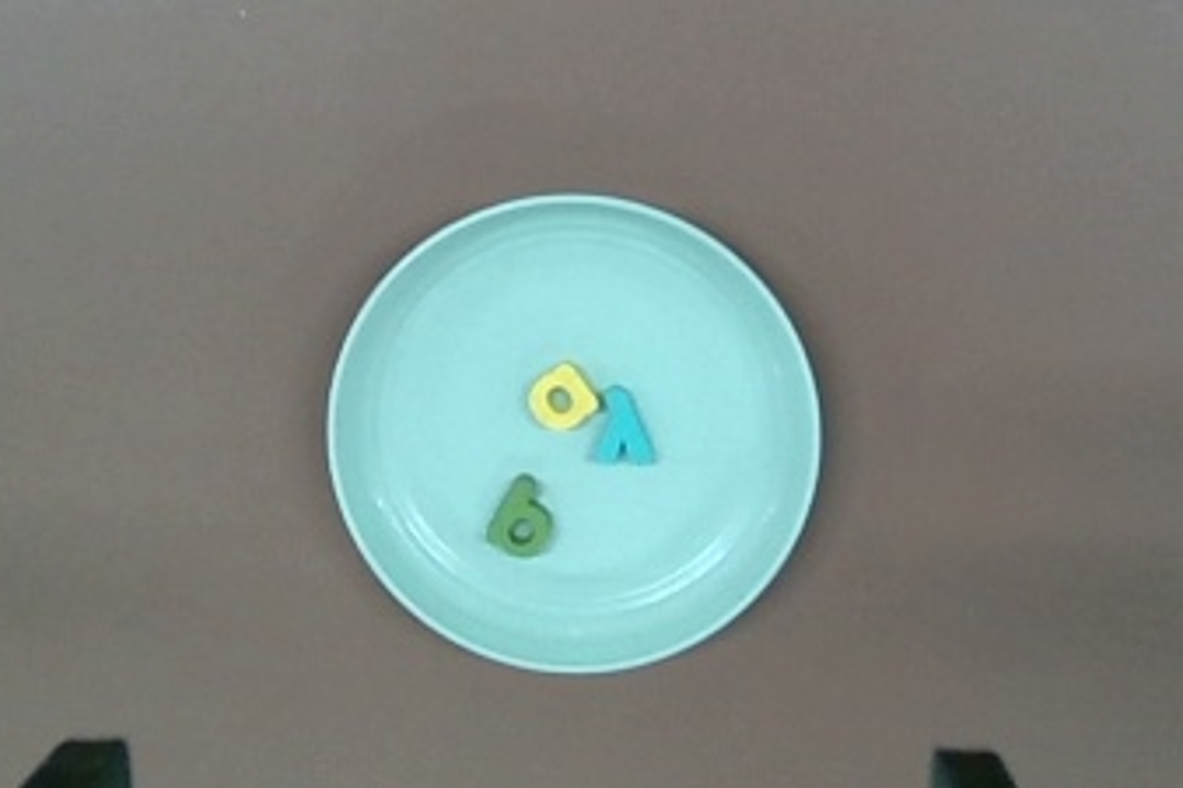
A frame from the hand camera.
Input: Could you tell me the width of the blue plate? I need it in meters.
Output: ~0.197 m
